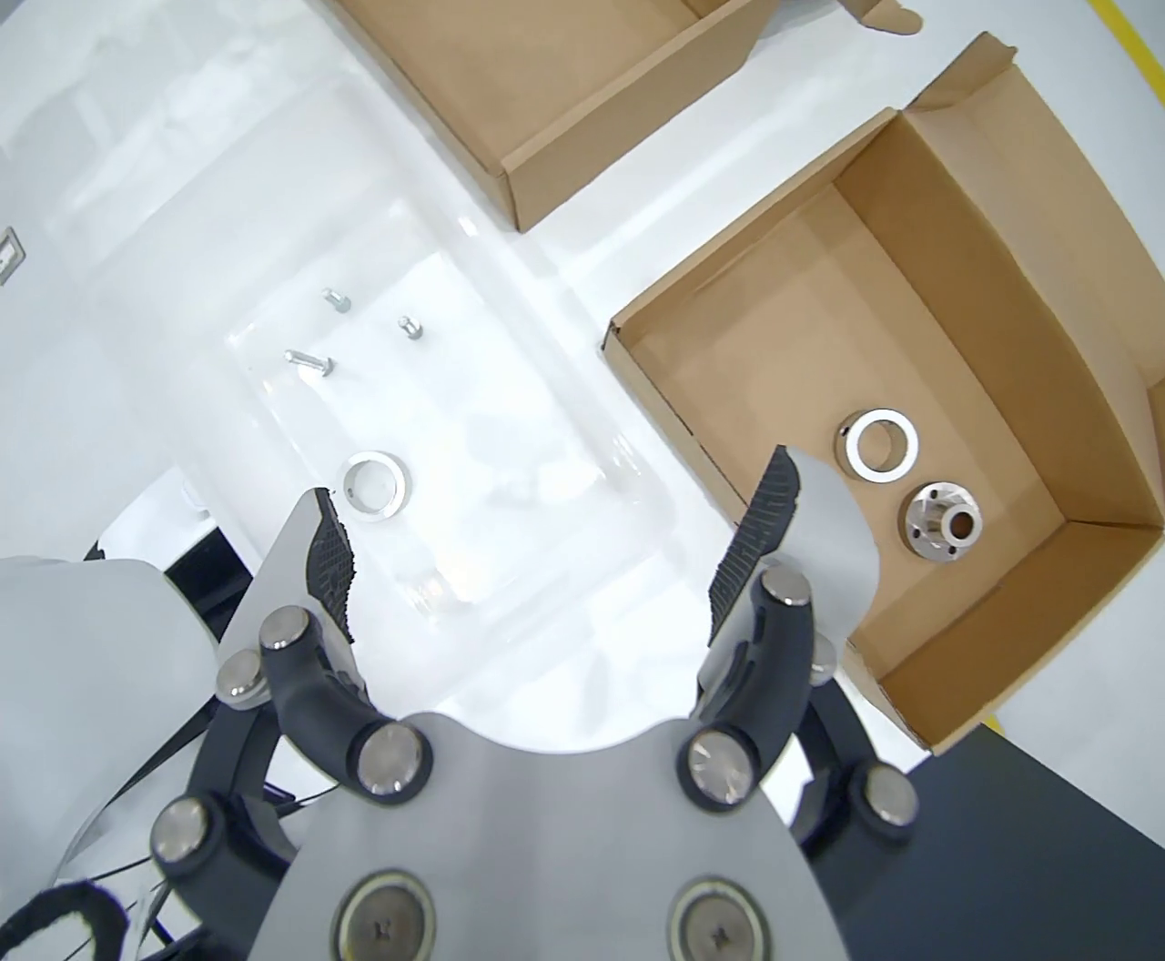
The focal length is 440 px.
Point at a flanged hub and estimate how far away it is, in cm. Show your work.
Pixel: (941, 522)
Opposite edges: (901, 522), (982, 522)
Size in pixels = 982 - 901 = 81 px
True size ~ 5.1 cm
Distance = focal length * true size / size in pixels = 440 * 5.1 / 81 = 27.7 cm
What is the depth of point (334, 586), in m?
0.097
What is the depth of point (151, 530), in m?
0.674
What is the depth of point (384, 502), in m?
0.317
